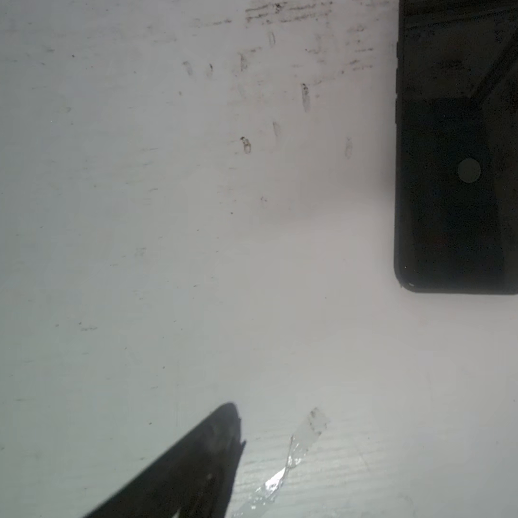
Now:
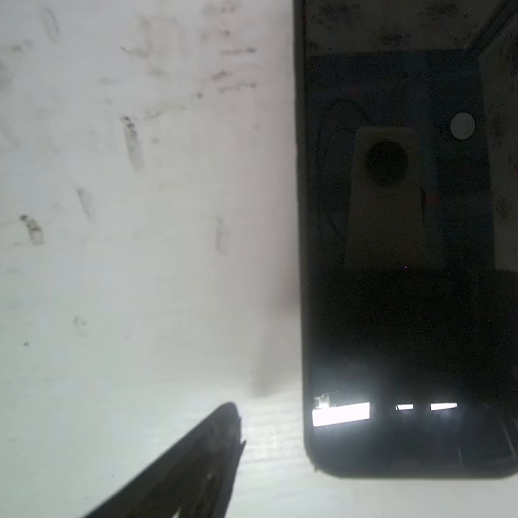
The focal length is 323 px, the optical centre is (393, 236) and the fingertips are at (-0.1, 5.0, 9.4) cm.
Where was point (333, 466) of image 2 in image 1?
[410, 282]
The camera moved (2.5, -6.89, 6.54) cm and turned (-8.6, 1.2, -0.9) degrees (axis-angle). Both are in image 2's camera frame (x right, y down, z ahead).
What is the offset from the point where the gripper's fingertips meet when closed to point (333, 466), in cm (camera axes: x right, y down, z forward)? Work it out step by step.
In image 1: (410, 282)
Lens distortion: small
Corrected for the turn = (410, 282) rotated by (8.6, -1.2, 0.9) degrees = (403, 233)
Disparity in y = 233 − 466 = -233 px
Pixels from centre = 233 − 236 = -3 px
Depth = (focal length × move down − pixels from centre × move ahead) / disparity = (323 × (-6.89) − (-3) × 6.54) / (-233) = (-2225.47 − (-19.62)) / (-233) = -2205.85 / (-233) = 9.5 cm
Right of the camera ≈ -1.8 cm
Down from the camera ≈ 6.4 cm
Offset = (right, down, depth) − fingertips = (-1.8, 6.4, 9.5) − (-0.1, 5.0, 9.4) = (-1.7, 1.4, 0.1) cm
Would closing now pinch that exact spot? maybe
